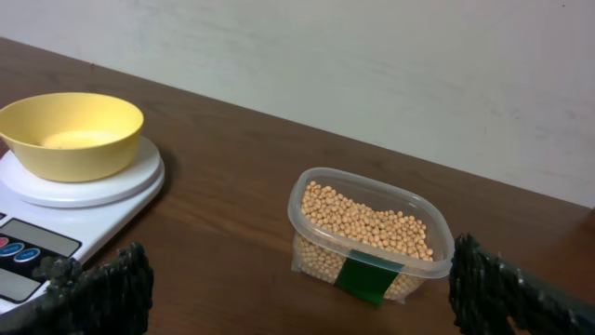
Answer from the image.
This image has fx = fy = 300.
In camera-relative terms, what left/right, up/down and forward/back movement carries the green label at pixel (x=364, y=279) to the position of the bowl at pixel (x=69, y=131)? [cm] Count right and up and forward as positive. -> -31.4, +14.2, +5.6
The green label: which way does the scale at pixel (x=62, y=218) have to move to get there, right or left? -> right
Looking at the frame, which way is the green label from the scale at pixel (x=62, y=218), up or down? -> down
